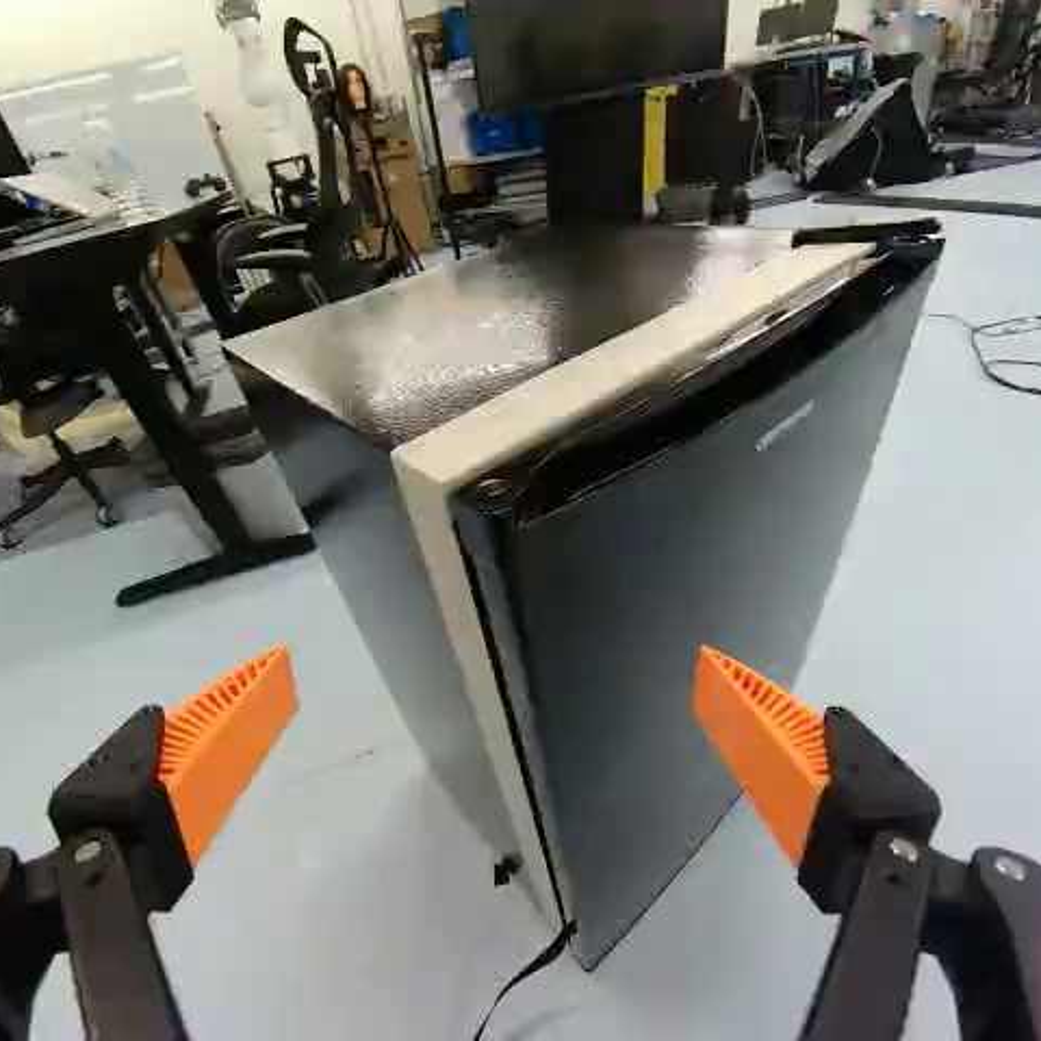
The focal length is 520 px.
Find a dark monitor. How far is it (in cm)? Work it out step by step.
Pixel: (543, 53)
Edges: (473, 55), (723, 55)
Size in the image = 723 − 473 = 250 px
Real size ≈ 159.7 cm
Distance = focal length × real size ÷ size in the image = 520 × 159.7 ÷ 250 = 332.2 cm
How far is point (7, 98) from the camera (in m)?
3.281
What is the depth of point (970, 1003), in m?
0.094
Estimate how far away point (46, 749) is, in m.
1.136
